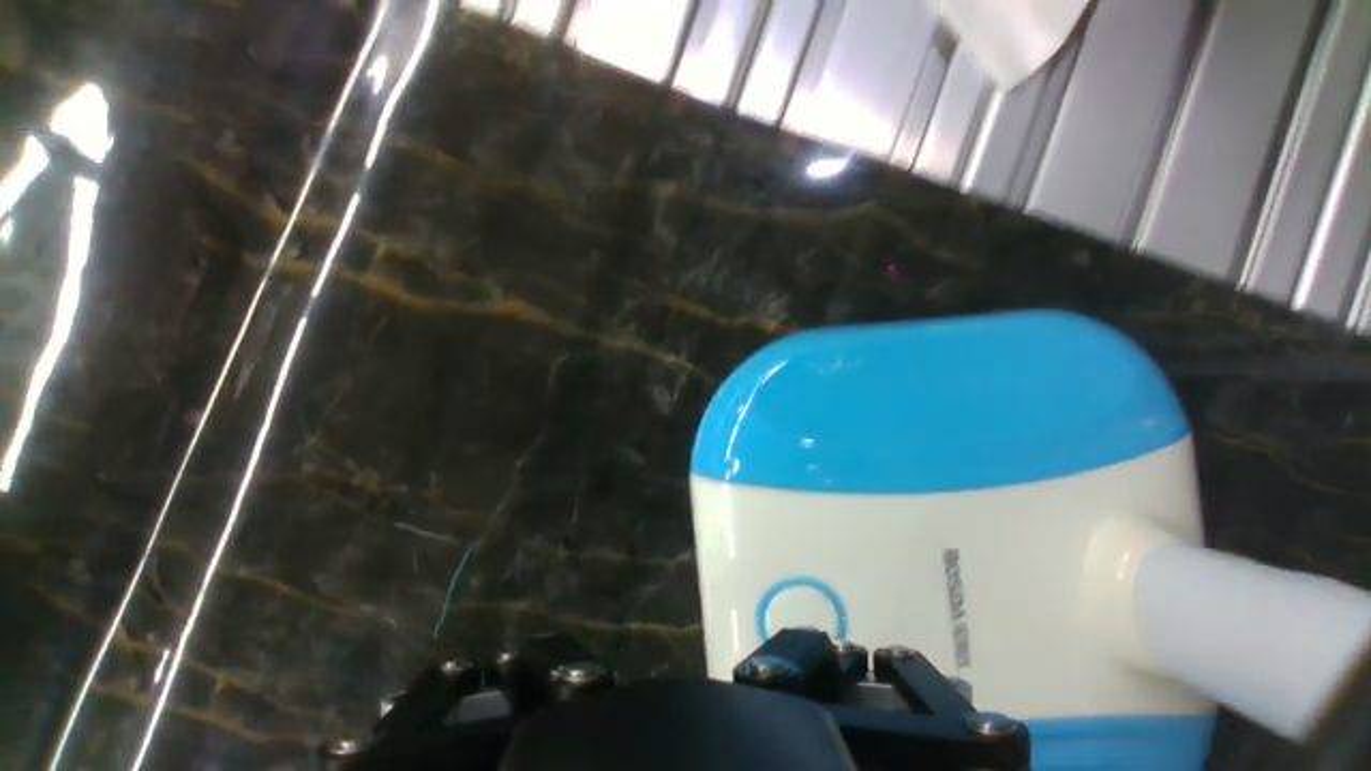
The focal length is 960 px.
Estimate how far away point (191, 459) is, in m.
0.312
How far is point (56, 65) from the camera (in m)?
0.312
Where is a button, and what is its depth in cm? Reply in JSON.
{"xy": [802, 602], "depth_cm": 29.1}
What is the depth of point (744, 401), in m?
0.304
